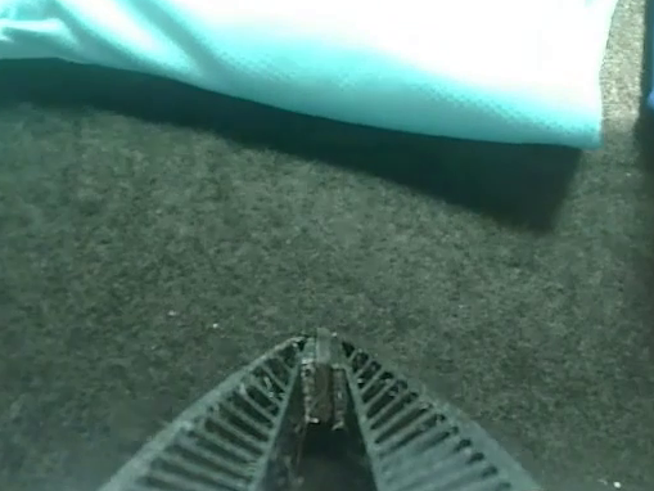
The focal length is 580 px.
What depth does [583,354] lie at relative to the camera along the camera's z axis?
138 mm

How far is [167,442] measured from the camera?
94mm

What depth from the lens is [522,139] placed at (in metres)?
0.140

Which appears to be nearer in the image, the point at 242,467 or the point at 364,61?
the point at 242,467

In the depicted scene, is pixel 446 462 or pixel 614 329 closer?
pixel 446 462

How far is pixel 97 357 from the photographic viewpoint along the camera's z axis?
14.0 centimetres

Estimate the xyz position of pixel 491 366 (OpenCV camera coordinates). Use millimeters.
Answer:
(39, 29, 137)

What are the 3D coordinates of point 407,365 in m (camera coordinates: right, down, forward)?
(0.019, 0.028, 0.138)

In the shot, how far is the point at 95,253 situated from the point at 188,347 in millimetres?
33

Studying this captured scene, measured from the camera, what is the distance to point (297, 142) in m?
0.151

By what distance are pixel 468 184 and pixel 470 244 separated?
0.016 m

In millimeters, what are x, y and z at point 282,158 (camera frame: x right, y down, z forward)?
(-11, -22, 150)

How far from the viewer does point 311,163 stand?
15.0 centimetres

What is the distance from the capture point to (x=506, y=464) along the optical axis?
0.088 metres

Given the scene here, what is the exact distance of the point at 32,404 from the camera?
13.8cm

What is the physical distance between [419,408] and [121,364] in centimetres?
7.4

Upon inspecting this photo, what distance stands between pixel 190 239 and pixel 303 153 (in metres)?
0.036

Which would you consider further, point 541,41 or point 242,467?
point 541,41

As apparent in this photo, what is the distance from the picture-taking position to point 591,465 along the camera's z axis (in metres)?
0.131

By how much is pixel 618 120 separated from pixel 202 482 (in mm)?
134

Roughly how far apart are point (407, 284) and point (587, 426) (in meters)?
0.053
